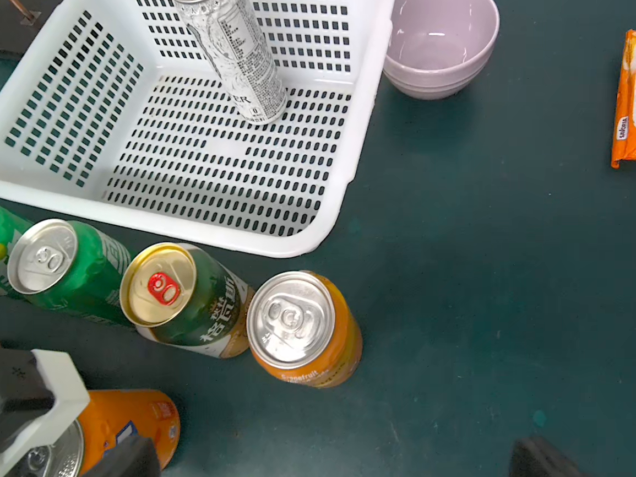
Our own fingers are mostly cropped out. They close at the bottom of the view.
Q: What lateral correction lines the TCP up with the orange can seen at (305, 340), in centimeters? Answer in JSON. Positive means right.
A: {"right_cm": -1.2}
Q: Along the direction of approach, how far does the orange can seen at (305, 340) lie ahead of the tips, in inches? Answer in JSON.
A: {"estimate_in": 4.3}
